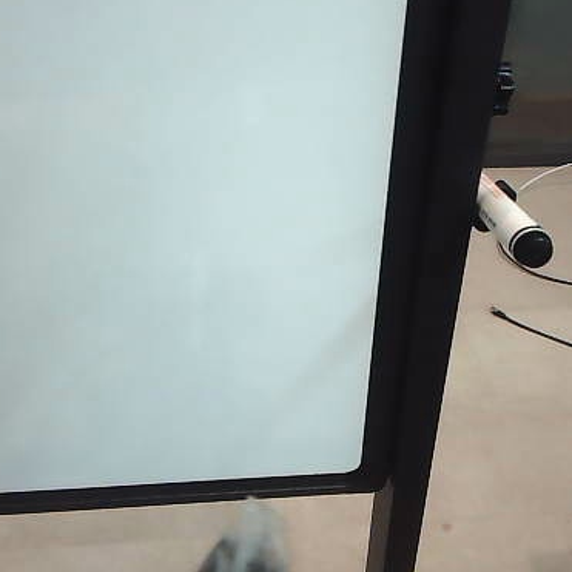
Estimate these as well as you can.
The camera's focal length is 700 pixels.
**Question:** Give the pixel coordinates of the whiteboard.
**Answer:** (97, 202)

